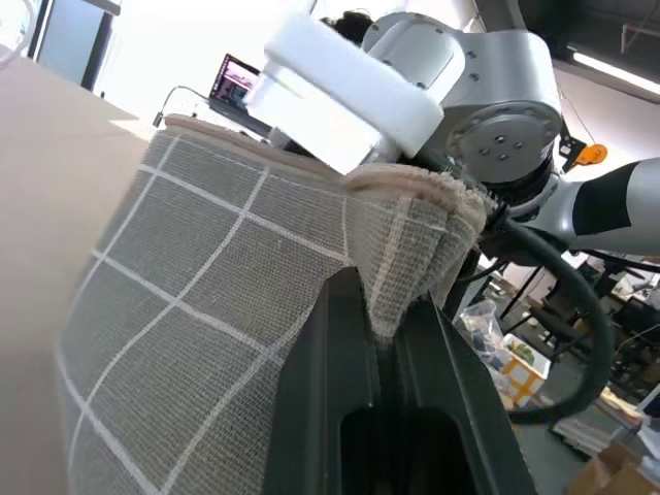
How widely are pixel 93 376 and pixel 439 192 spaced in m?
0.122

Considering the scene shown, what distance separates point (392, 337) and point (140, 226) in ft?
0.403

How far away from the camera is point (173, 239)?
0.143m

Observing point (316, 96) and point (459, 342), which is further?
point (316, 96)

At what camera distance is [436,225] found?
0.068 m

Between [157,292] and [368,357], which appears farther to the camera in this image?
[157,292]

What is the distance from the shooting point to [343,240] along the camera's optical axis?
11.0cm

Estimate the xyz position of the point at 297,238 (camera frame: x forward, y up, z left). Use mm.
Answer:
(120, 3, 10)

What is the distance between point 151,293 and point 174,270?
0.011m

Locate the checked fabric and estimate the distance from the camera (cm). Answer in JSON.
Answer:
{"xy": [205, 310], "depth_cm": 11.6}

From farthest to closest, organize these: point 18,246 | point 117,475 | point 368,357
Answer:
point 18,246
point 117,475
point 368,357

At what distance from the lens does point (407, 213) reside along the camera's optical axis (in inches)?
2.67

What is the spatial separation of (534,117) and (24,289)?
0.285 meters

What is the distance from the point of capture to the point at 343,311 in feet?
0.227

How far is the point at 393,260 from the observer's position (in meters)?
0.069

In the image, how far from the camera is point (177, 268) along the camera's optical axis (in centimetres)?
13.4

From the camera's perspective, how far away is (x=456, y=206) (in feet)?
0.225

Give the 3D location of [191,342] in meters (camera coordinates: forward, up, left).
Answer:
(0.111, -0.026, 0.038)
